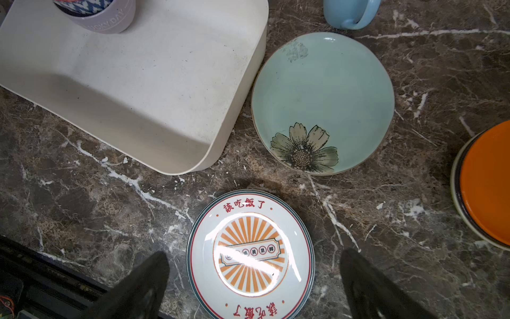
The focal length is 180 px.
Please work out how wide the teal floral plate near x=323, y=91 is. Tell me briefly. -> 198 mm wide.
Which has more distance from the camera: the lavender bowl or the cream-edged plate near x=454, y=193? Answer in a sentence. -> The lavender bowl is the more distant one.
